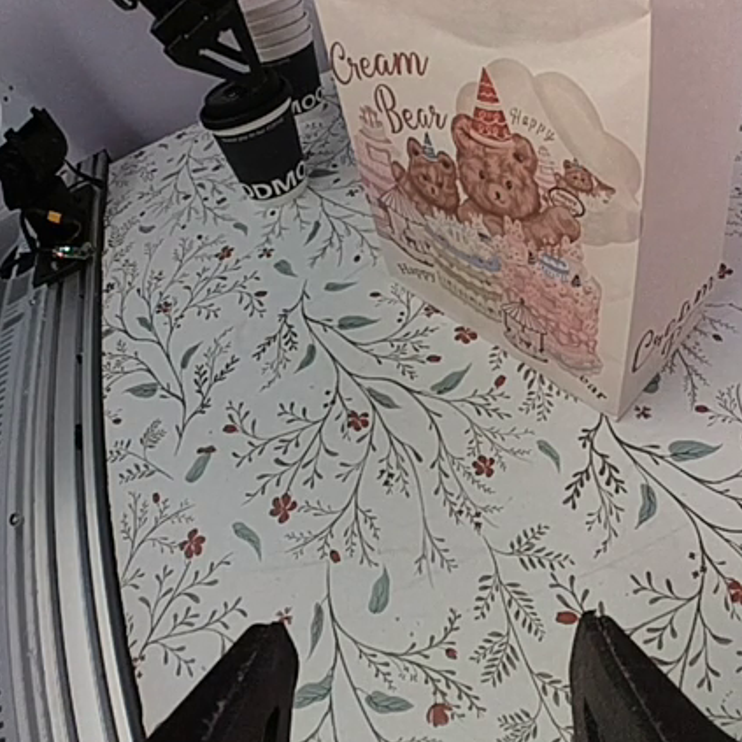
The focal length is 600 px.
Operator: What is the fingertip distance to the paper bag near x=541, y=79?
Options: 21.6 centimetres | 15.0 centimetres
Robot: 21.6 centimetres
